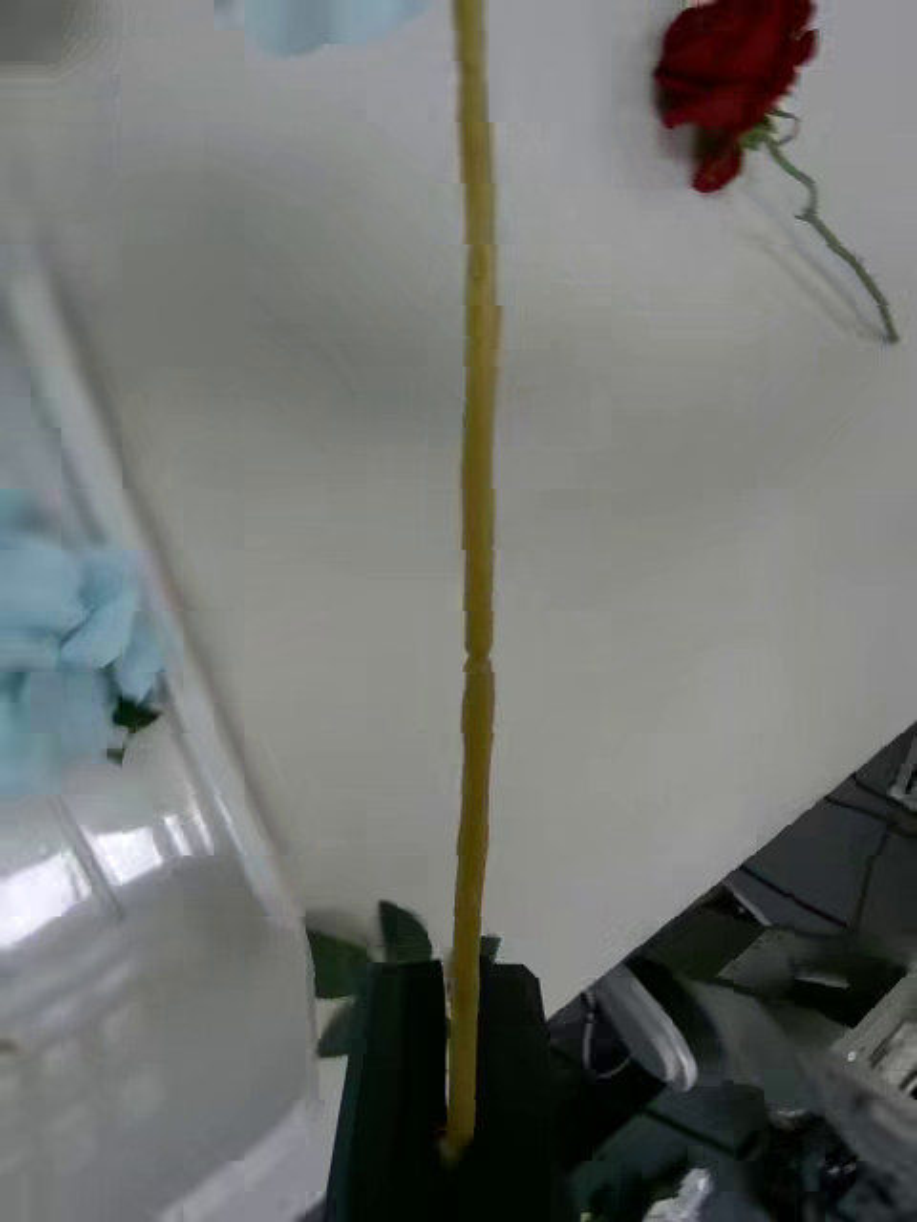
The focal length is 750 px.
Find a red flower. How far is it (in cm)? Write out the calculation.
Location: (725, 69)
Endpoints: (665, 38), (771, 106)
Span in the image = sqrt((771 - 665)^2 + (106 - 38)^2) = 126 px
True span: about 7.1 cm
Depth = focal length * true span / span in the image = 750 * 7.1 / 126 = 42.3 cm
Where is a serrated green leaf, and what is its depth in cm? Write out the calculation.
Location: (402, 936)
Endpoints: (382, 934), (426, 928)
Span in the image = sqrt((426 - 382)^2 + (934 - 928)^2) = 44 px
True span: about 2.7 cm
Depth = focal length * true span / span in the image = 750 * 2.7 / 44 = 46.0 cm
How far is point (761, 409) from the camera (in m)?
0.523
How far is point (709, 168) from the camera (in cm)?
44.2
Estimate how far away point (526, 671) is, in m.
0.458
